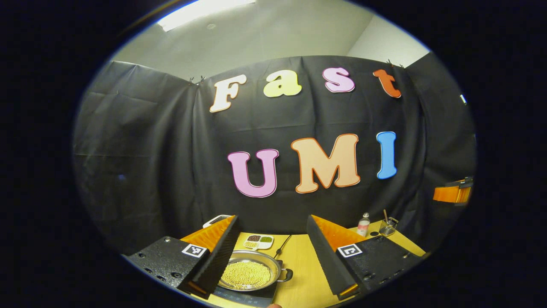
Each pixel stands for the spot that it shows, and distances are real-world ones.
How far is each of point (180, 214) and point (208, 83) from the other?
112.8 centimetres

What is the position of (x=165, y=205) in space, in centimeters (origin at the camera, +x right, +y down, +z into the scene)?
(-64.4, 31.7, 56.3)

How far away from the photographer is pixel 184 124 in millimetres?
795

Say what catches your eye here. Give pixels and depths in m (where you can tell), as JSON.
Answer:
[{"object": "pot", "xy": [249, 274]}, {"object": "black cord", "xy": [278, 251]}, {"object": "glass jar", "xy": [388, 226]}, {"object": "black cooktop", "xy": [243, 295]}, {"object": "bottle", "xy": [363, 224], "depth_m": 0.462}]

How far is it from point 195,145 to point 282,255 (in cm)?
91.4

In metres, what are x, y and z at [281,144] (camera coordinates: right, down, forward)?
(0.036, -0.077, 0.700)

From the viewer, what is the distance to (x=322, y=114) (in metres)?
0.667

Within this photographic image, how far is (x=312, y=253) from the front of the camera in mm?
474

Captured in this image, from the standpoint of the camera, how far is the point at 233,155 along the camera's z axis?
75.7 cm

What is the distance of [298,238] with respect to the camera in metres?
0.636

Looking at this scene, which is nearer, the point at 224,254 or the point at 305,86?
the point at 224,254

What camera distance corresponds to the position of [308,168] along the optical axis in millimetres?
658

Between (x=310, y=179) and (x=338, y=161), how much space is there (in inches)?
6.74

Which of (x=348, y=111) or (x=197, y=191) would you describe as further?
(x=197, y=191)

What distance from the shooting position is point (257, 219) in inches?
28.00

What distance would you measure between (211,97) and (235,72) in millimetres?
286

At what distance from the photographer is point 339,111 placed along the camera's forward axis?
0.643 m
